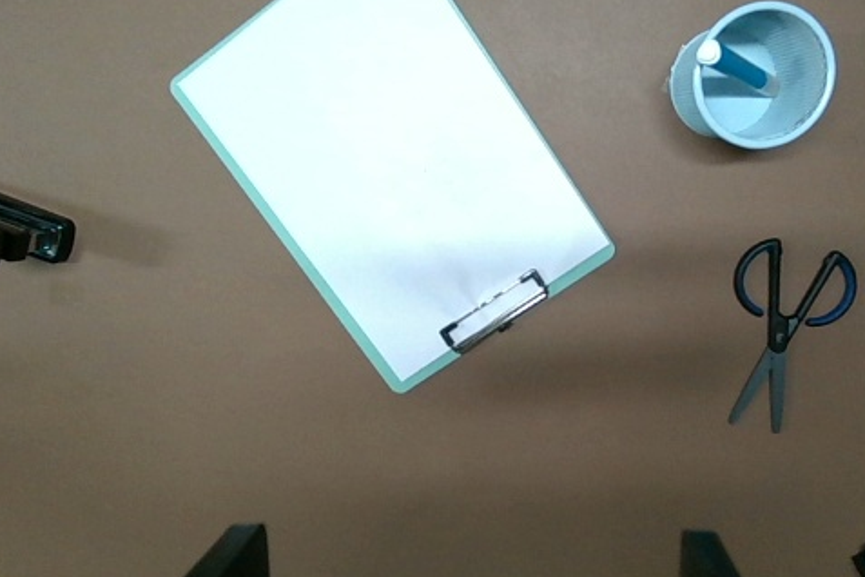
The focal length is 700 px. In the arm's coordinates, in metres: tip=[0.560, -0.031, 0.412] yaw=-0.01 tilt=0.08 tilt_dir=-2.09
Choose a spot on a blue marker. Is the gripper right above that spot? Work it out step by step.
Blue marker: pixel (713, 53)
Spot straight below the gripper: (527, 272)
Offset right in the image ≈ 0.118 m
Offset up in the image ≈ 0.152 m
Image right, in the arm's axes = (cos(yaw), sin(yaw)) = (cos(-0.01), sin(-0.01)) = (1.000, -0.010)
Image up, in the arm's axes = (-sin(yaw), cos(yaw)) = (0.010, 1.000)
Move = offset right × image right + offset up × image up = 0.118 × (1.000, -0.010) + 0.152 × (0.010, 1.000) = (0.120, 0.151) m
New position = tip + move = (0.560, -0.031) + (0.120, 0.151) = (0.680, 0.120) m
Distance to move = √(0.120² + 0.151²) = 0.193 m
Lined up (within 0.02 m)? 0.193 ≥ 0.02, so no
